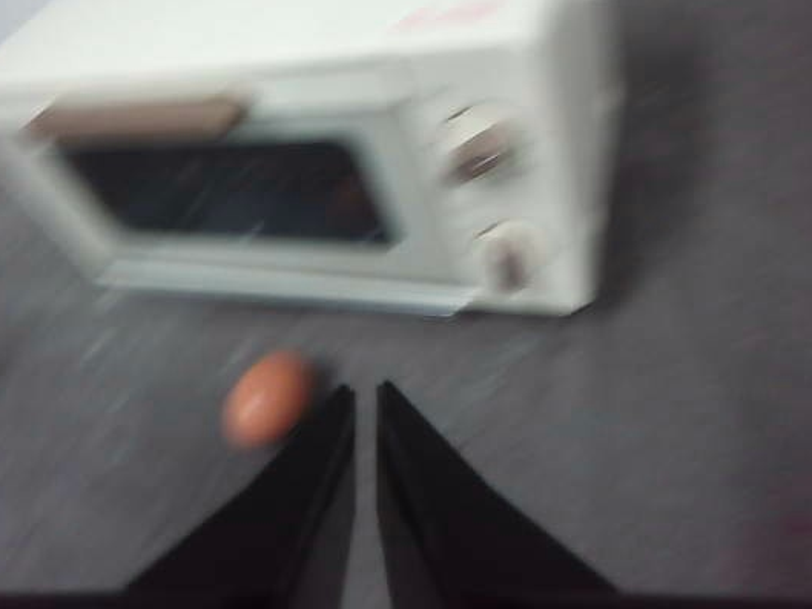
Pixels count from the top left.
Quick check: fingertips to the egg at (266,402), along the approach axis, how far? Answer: 22.9 centimetres.
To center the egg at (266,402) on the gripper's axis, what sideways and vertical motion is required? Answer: You'd move 5.5 centimetres left and 15.7 centimetres down.
